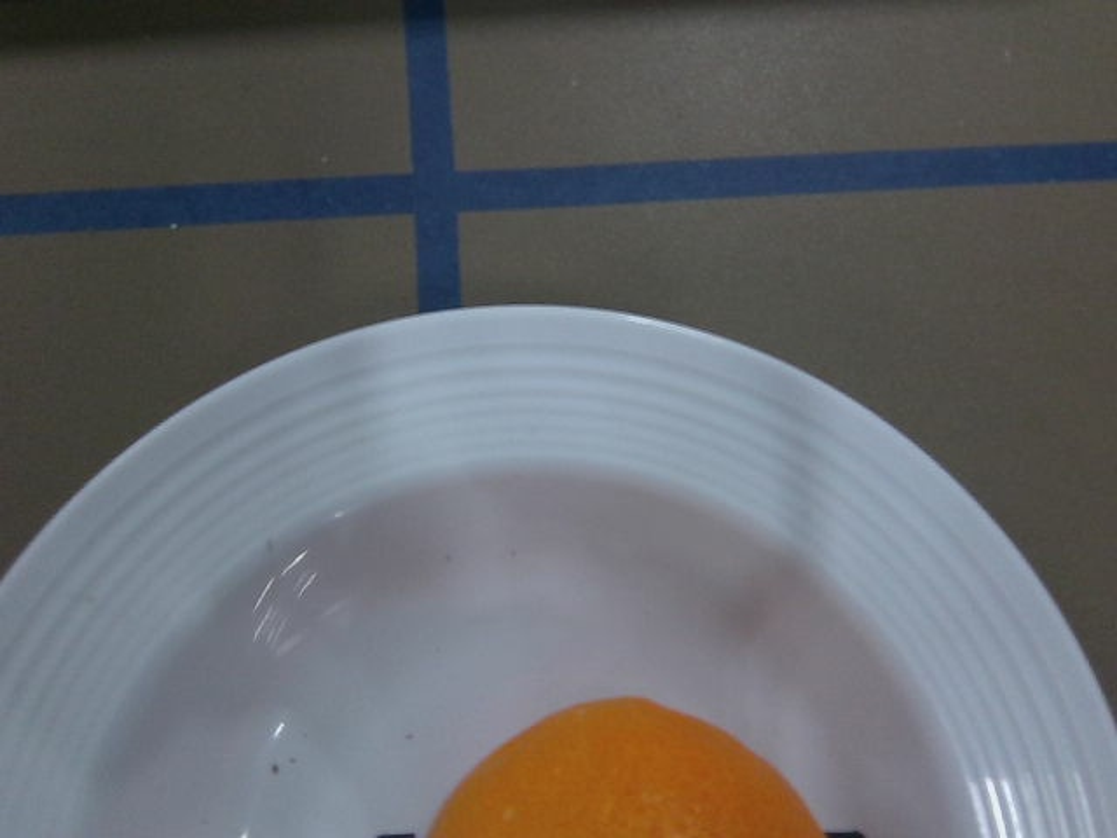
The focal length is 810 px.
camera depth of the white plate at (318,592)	164 millimetres
